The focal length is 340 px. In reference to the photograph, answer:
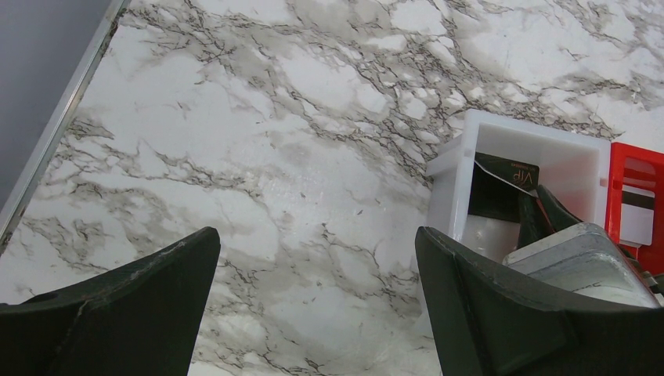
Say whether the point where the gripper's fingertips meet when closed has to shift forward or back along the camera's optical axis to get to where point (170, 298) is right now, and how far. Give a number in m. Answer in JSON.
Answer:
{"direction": "back", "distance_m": 0.047}

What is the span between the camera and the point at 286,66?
0.328 metres

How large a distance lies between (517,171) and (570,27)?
186 mm

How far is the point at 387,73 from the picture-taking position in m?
0.338

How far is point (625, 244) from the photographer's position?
1.079ft

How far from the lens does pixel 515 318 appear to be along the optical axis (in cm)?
7.1

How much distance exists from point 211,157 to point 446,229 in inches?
8.41

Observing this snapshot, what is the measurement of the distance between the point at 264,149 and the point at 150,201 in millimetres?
111

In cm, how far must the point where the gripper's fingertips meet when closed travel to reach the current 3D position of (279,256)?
16.7

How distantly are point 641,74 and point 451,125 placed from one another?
0.230 metres

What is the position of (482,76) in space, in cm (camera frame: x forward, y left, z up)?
(34.8, -15.2, 11.9)

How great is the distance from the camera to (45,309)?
0.061 meters

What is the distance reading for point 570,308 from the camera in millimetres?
61

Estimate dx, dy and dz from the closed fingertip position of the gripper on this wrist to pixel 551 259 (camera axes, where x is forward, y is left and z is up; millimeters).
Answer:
(25, -119, -16)

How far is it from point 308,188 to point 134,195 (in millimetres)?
155

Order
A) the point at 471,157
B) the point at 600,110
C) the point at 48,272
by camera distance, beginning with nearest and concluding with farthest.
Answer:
the point at 471,157, the point at 48,272, the point at 600,110

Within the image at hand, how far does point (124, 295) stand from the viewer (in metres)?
0.079

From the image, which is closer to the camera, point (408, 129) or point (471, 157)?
point (471, 157)

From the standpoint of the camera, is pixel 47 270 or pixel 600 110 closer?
pixel 47 270

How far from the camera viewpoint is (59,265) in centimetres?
28.7

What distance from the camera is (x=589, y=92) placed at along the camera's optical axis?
0.358m

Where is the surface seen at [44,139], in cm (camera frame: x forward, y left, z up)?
(30.4, 26.4, 4.7)

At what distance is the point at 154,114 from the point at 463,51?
31.0 cm

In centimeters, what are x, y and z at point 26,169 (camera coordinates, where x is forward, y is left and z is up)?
(30.0, 27.7, 2.0)

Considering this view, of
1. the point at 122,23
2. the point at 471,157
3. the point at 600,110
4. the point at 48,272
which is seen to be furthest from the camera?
the point at 600,110

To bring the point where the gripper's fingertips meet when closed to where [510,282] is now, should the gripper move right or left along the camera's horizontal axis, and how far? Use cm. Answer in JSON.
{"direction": "right", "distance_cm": 5.1}

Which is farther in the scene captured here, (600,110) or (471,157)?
(600,110)
